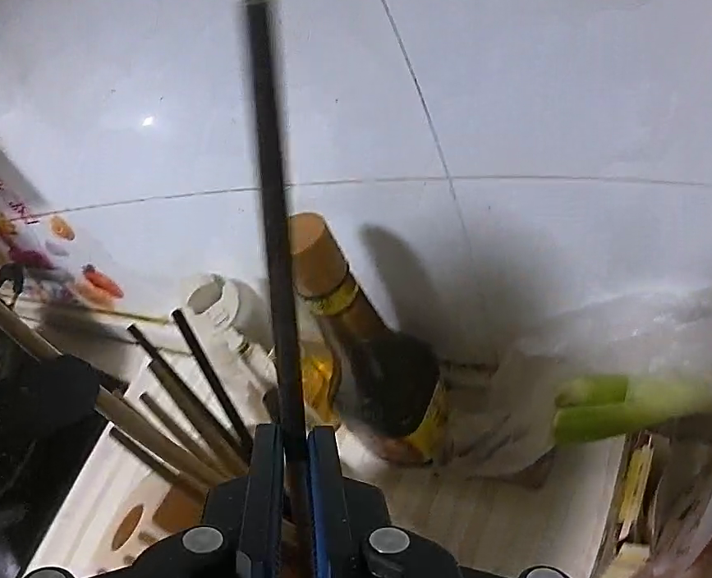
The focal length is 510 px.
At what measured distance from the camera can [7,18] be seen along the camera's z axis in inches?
8.34

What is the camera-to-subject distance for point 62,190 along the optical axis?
0.358m

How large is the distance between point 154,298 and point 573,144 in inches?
15.88

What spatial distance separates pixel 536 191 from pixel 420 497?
0.245 metres

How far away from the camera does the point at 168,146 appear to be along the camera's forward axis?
27.1cm

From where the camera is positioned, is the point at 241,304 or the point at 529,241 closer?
the point at 529,241

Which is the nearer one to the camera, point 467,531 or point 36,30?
point 36,30

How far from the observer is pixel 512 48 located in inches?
7.01

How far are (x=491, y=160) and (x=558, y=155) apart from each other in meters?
0.032

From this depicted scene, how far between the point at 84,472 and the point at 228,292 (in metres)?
0.336

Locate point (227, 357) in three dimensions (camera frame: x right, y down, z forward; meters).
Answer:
(-0.080, 0.043, 0.308)

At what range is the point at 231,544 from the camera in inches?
2.96

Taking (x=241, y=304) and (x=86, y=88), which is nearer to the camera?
(x=86, y=88)

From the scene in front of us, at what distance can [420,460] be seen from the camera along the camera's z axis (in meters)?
0.363

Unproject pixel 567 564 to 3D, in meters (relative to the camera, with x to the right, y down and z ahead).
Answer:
(0.151, 0.184, 0.288)

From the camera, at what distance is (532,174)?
225 millimetres

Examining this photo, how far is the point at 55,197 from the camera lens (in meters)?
0.372
